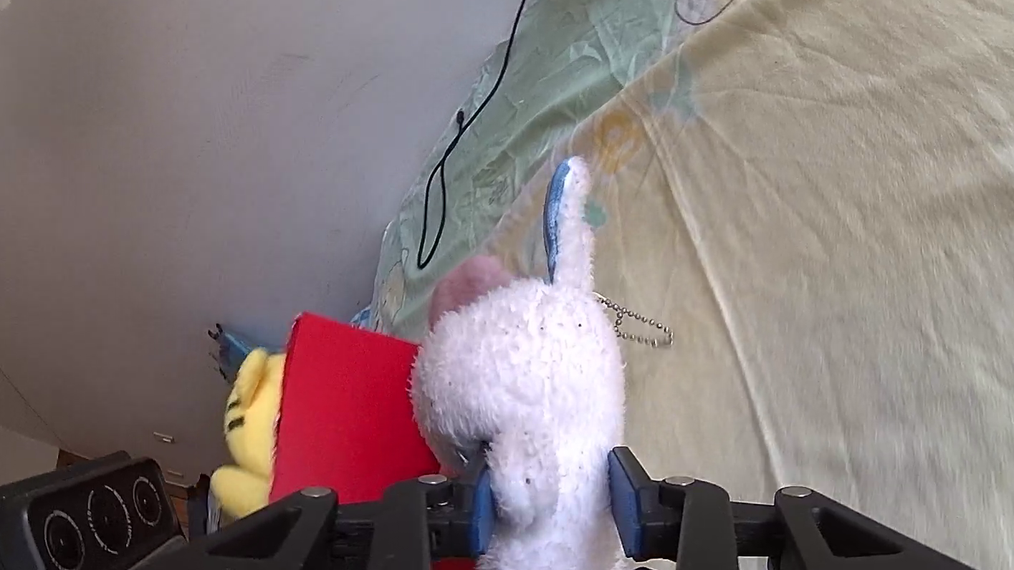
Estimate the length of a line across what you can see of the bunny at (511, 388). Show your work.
Real span ~ 5.9 cm
Edges: (413, 406), (622, 369)
Apparent span = sqrt((622 - 413)**2 + (406 - 369)**2) = 212 px
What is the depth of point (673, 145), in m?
0.244
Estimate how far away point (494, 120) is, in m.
0.495
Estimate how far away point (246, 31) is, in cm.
49.9
